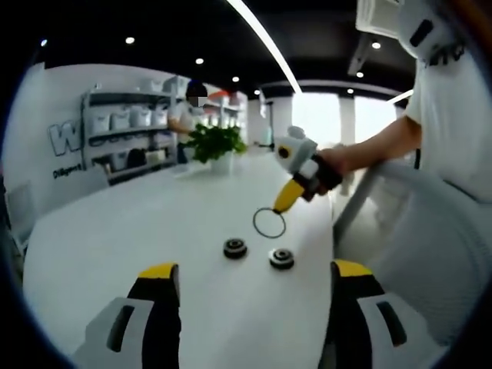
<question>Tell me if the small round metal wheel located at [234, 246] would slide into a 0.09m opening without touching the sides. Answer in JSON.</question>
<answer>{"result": true}</answer>
